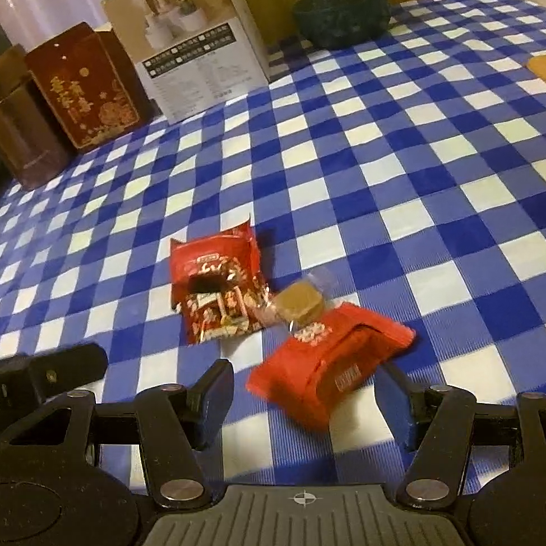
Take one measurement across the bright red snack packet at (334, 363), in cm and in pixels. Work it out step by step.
True size ≈ 3.6 cm
Edges: (301, 330), (357, 386)
Size in pixels = √((357 − 301)² + (386 − 330)²) = 79 px
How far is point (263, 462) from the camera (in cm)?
17.6
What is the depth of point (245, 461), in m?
0.179
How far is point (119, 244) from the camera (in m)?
0.335
